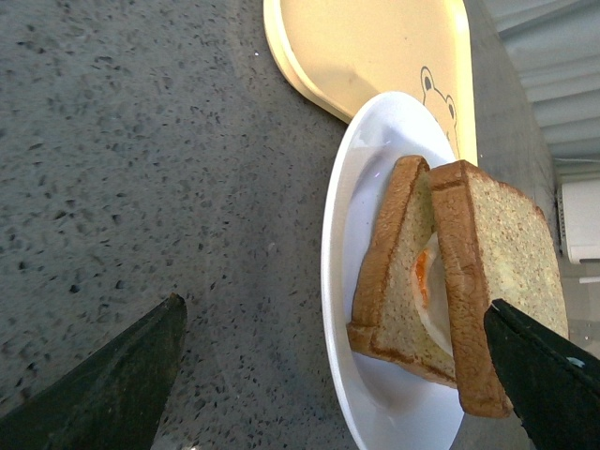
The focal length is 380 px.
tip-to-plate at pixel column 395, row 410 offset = right by 1.6 inches, down by 4.1 inches, forward by 1.6 inches
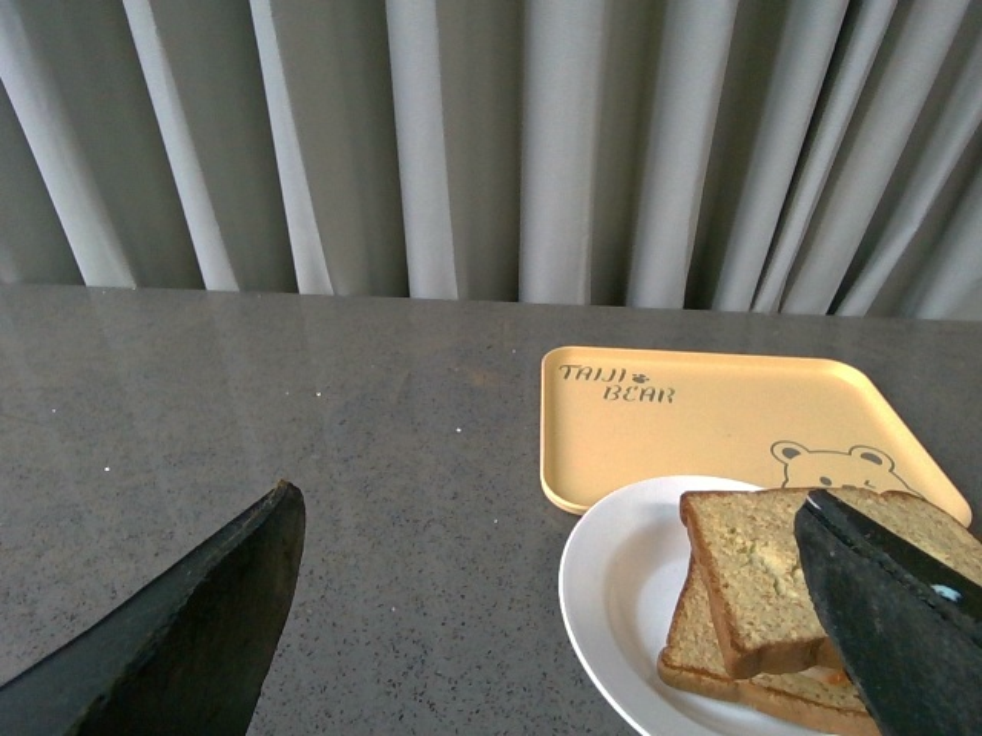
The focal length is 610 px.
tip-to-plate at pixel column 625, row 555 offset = right by 3.0 inches, down by 8.6 inches, forward by 7.8 inches
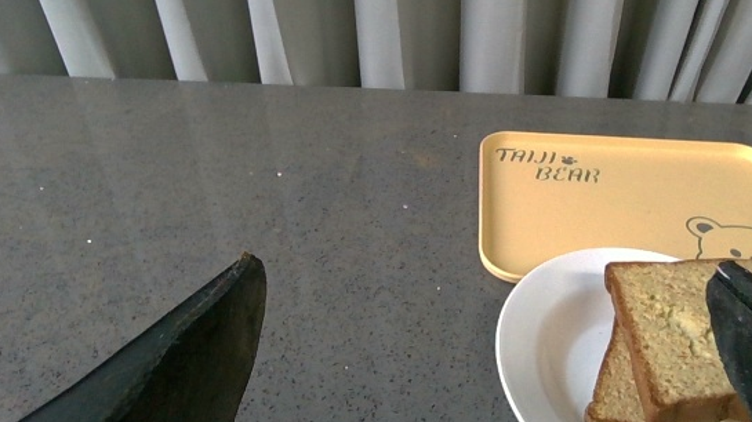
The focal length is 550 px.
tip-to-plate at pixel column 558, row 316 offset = right by 3.1 inches, down by 8.6 inches, forward by 7.9 inches
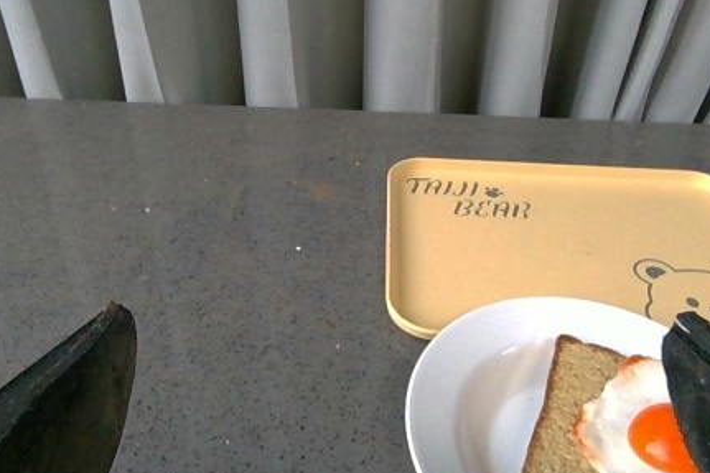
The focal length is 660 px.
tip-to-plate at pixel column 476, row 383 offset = right by 2.9 inches, down by 8.6 inches, forward by 7.7 inches
